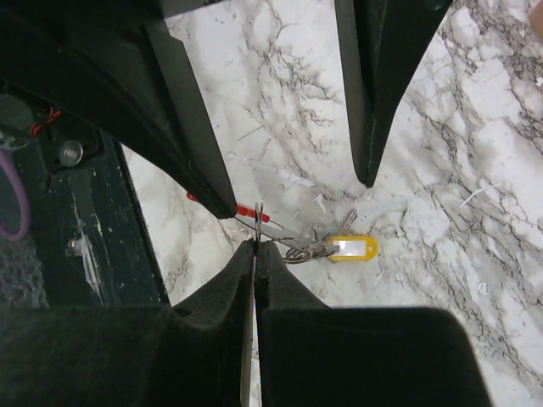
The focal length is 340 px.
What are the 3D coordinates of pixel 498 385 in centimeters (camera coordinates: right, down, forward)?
(18.5, 14.8, 27.1)

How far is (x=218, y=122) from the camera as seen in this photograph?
34.7 cm

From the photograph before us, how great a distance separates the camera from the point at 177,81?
110mm

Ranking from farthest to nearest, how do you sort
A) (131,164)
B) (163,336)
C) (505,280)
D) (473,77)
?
(131,164), (473,77), (505,280), (163,336)

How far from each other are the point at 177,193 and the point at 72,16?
289mm

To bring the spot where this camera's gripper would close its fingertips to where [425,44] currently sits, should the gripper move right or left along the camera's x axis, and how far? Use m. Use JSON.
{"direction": "right", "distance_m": 0.043}

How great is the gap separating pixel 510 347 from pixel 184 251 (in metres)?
0.301

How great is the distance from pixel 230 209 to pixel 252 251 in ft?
0.067

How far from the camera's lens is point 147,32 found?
0.097 meters

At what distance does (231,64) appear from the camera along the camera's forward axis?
35.3 centimetres

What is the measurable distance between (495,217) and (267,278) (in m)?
0.273

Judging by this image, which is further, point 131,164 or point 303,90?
point 131,164

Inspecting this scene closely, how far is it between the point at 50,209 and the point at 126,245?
0.103 meters

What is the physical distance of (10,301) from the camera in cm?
36.2

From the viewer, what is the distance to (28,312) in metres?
0.034

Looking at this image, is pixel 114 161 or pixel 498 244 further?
pixel 114 161

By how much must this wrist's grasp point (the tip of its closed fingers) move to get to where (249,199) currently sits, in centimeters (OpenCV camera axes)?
(-1.7, -2.4, 18.1)

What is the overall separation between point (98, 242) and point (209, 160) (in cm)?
28.8

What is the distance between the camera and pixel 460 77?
308mm

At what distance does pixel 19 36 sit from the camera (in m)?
0.058

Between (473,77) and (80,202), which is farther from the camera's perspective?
(80,202)

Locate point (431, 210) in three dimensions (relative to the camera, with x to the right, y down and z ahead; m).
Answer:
(0.142, 0.005, 0.298)

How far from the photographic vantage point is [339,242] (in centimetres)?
30.1

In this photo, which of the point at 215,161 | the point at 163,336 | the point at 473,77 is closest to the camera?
the point at 163,336

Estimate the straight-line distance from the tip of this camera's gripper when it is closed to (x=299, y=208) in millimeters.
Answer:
174

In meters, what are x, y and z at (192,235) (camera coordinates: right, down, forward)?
(-0.081, 0.030, 0.336)

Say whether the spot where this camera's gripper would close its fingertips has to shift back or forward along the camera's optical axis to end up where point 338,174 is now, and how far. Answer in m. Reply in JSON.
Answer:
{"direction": "forward", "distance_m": 0.168}
